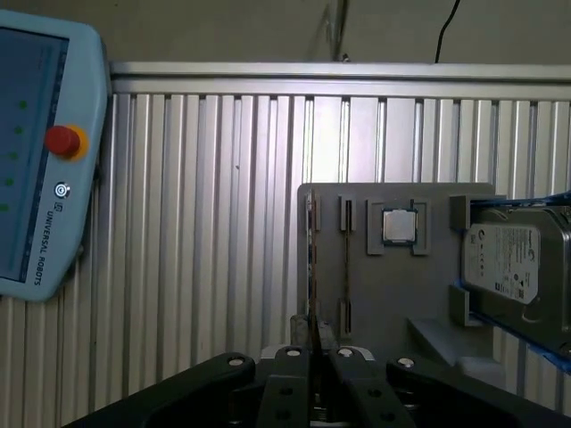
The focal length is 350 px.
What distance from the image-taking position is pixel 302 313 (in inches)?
14.95

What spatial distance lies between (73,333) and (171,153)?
0.234 meters

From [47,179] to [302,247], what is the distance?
0.896 feet

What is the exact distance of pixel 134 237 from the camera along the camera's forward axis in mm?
393

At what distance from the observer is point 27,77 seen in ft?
1.196

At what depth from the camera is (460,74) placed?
36.9 cm

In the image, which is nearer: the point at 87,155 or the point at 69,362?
the point at 87,155

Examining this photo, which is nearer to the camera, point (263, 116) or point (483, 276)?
point (483, 276)

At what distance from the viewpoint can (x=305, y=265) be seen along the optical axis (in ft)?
1.245

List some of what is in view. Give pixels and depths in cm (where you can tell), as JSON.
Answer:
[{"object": "ram", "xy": [311, 259]}, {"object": "pale blue teach pendant", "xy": [36, 152], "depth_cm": 36.4}]

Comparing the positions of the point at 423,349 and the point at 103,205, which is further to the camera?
the point at 103,205

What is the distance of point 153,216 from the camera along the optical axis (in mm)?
391

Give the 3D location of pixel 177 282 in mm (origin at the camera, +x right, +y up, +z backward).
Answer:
(-120, -72, -392)

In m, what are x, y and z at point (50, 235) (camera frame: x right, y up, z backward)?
(-0.243, -0.019, -0.360)

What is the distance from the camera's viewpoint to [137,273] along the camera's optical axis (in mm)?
393

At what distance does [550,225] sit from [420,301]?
163 millimetres

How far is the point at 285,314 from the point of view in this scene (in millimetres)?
384

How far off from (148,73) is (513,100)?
397mm
